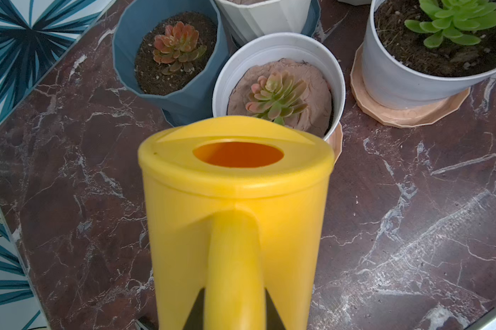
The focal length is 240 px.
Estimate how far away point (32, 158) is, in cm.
45.9
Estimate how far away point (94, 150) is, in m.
0.427
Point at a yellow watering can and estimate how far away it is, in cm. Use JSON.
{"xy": [236, 174], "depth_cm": 8.3}
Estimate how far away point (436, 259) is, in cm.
28.8
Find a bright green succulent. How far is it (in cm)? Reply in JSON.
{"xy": [276, 104], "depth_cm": 24.1}
